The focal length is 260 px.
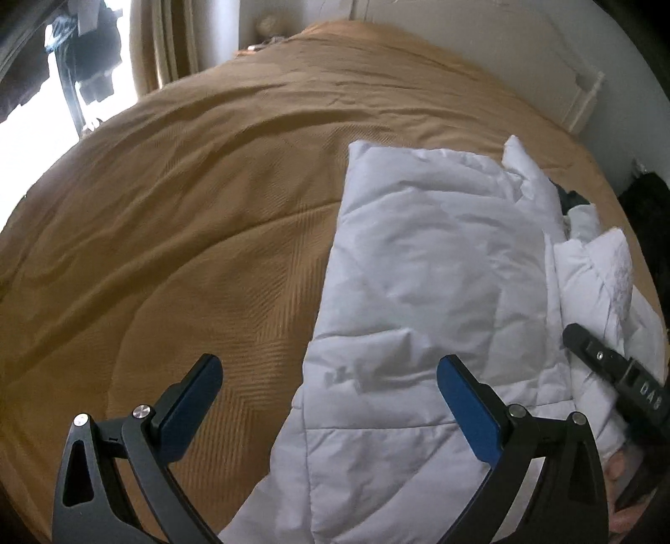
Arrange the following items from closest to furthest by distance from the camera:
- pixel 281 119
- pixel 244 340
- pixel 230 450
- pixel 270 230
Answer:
pixel 230 450, pixel 244 340, pixel 270 230, pixel 281 119

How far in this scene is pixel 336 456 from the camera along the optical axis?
0.285 ft

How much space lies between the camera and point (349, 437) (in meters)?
0.091

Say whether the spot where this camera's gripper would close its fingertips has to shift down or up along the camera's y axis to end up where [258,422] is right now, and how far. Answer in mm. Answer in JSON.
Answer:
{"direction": "down", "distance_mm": 34}

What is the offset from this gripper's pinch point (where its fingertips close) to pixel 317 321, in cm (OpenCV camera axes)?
(-0.8, -1.4, 0.2)

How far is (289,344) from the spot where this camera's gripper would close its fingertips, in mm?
22

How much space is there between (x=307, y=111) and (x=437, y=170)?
170 mm

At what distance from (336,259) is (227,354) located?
0.254 feet

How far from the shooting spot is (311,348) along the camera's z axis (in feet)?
0.396

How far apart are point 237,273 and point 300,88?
0.984 ft

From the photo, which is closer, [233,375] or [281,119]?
[233,375]

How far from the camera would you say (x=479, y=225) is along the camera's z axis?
148 millimetres

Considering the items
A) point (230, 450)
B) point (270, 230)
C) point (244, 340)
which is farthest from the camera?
point (270, 230)

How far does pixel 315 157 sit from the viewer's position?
0.208 metres

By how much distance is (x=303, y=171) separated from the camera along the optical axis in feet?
0.643

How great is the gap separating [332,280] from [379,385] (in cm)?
5.9

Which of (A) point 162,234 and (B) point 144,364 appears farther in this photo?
(A) point 162,234

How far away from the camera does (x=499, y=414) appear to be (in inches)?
2.33

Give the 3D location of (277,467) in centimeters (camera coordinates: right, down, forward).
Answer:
(-2.5, 8.3, 9.2)

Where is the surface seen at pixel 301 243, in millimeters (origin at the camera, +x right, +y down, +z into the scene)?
(-20, -24, 163)

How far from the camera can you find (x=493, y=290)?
0.419ft

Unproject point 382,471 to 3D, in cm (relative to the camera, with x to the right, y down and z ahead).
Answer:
(2.1, 7.8, 8.3)

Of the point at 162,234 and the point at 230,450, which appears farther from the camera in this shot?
the point at 162,234

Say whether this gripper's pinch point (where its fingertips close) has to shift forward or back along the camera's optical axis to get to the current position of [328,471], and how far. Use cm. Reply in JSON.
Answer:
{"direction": "back", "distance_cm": 4.7}

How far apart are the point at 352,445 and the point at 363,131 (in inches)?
10.86

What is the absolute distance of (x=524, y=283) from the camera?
135mm

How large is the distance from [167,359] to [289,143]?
0.661 ft
